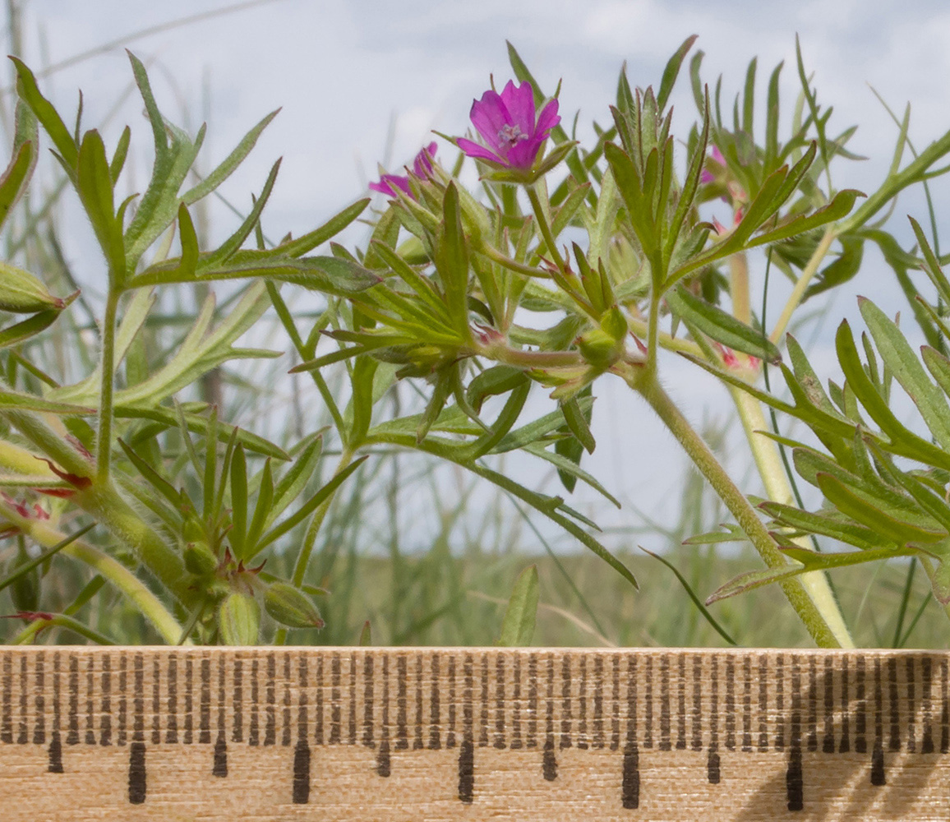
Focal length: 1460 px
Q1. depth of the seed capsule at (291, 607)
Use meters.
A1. 0.096 meters

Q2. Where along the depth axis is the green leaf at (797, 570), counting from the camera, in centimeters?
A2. 8.9 centimeters

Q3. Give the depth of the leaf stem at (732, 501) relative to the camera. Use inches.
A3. 3.8 inches

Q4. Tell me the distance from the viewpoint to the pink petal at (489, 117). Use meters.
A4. 0.090 meters

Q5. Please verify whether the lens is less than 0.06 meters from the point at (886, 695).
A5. no

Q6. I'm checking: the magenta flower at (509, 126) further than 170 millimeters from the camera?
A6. no

